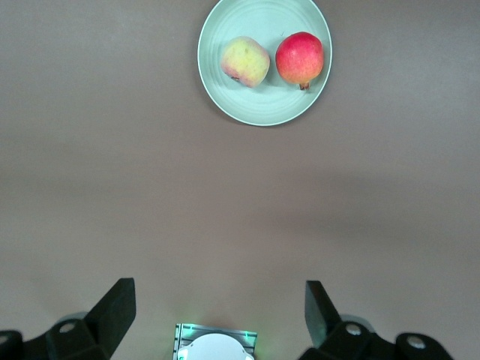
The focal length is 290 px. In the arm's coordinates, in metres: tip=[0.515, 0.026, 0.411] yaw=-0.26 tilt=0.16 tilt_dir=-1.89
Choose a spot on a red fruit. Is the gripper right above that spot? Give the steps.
Red fruit: pixel (298, 56)
Going straight down, the gripper lands at: (235, 152)
Error right in the picture: about 0.101 m
Error up in the picture: about 0.162 m
Picture right, in the arm's axes = (cos(yaw), sin(yaw)) = (cos(-0.26), sin(-0.26)) = (0.966, -0.257)
Picture up, in the arm's axes = (-sin(yaw), cos(yaw)) = (0.257, 0.966)
Move = error right * picture right + error up * picture up = 0.101 * (0.966, -0.257) + 0.162 * (0.257, 0.966) = (0.139, 0.131) m
Goal = tip + move = (0.515, 0.026) + (0.139, 0.131) = (0.654, 0.157) m
Distance to move = sqrt(0.139^2 + 0.131^2) = 0.191 m
Lined up (within 0.02 m)? 0.191 >= 0.02, so no
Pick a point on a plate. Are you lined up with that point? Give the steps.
Plate: pixel (274, 103)
Going straight down, the gripper lands at: (235, 152)
Error right in the picture: about 0.072 m
Error up in the picture: about 0.093 m
Picture right, in the arm's axes = (cos(yaw), sin(yaw)) = (cos(-0.26), sin(-0.26)) = (0.966, -0.257)
Picture up, in the arm's axes = (-sin(yaw), cos(yaw)) = (0.257, 0.966)
Move = error right * picture right + error up * picture up = 0.072 * (0.966, -0.257) + 0.093 * (0.257, 0.966) = (0.093, 0.071) m
Goal = tip + move = (0.515, 0.026) + (0.093, 0.071) = (0.608, 0.097) m
Distance to move = sqrt(0.093^2 + 0.071^2) = 0.117 m
Lined up (within 0.02 m)? 0.117 >= 0.02, so no
